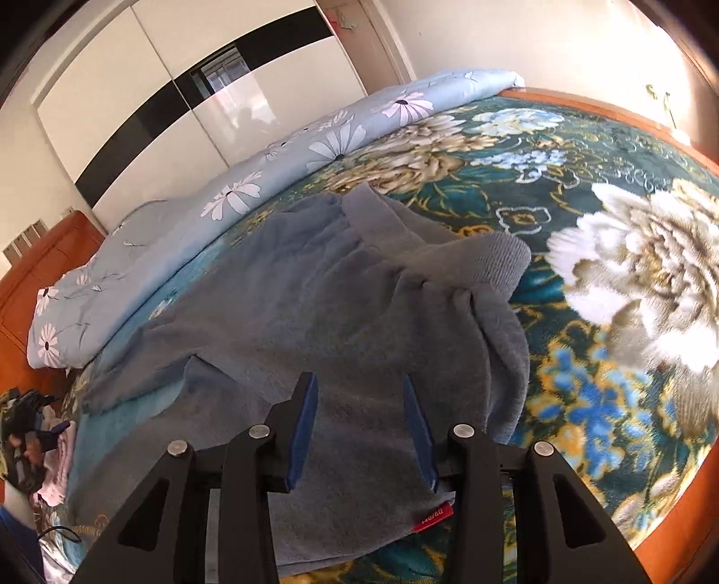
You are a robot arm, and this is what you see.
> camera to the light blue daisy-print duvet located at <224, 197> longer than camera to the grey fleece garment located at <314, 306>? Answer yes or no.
Yes.
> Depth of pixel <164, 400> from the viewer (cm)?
26.1 centimetres.
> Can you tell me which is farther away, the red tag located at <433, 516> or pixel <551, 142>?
Pixel <551, 142>.
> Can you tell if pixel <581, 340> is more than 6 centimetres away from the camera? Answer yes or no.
Yes.
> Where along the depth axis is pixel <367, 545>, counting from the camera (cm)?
9.8 centimetres.
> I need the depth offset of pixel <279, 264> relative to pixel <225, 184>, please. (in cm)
-45.6 centimetres.
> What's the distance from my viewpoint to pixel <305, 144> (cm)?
56.5 centimetres.
